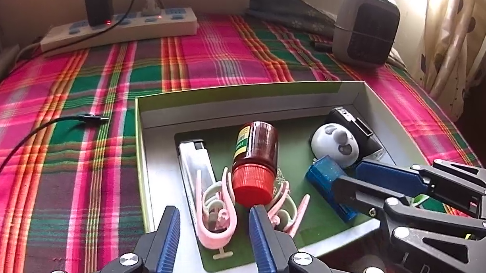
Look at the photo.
Query: Quick one: is the jar under 5 cm wide?
1: No 2: Yes
Result: 2: Yes
Query: What's the z-distance of the plaid cloth from the camera?
1: 33.9 cm 2: 7.2 cm 3: 3.3 cm 4: 15.6 cm
Result: 4: 15.6 cm
Query: Next, the distance between the power strip at (172, 22) and the box at (168, 118).
1: 20.8 cm 2: 29.3 cm
Result: 1: 20.8 cm
